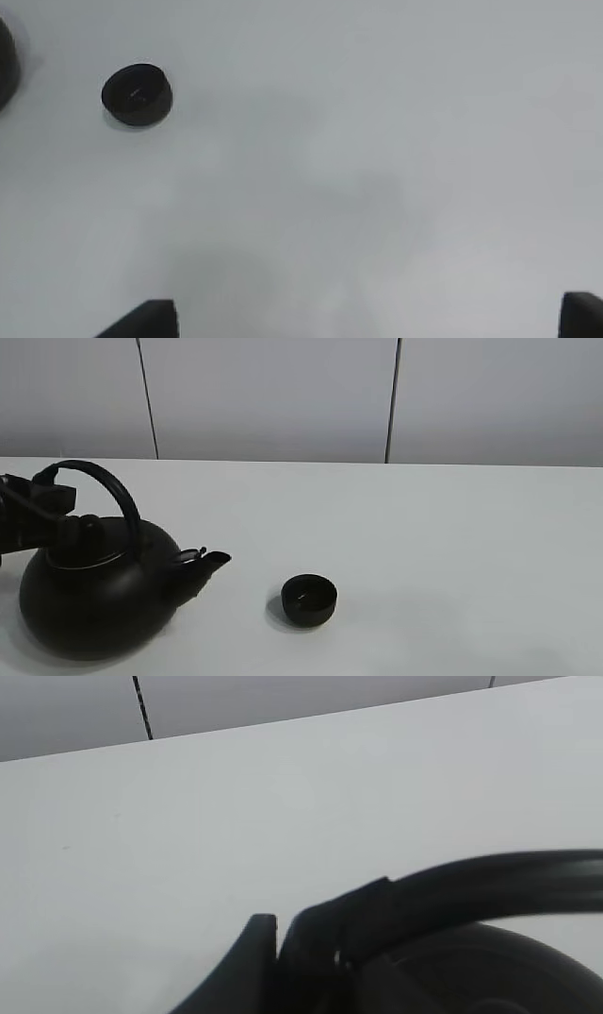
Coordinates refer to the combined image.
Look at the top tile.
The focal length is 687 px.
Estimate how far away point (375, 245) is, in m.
0.406
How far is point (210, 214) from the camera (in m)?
0.427
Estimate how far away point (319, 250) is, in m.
0.407
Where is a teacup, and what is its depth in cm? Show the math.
Location: (136, 95)
Edges: (101, 95), (172, 95)
Size in pixels = 172 - 101 = 71 px
True size ≈ 4.5 cm
Distance = focal length × true size / size in pixels = 687 × 4.5 / 71 = 43.5 cm
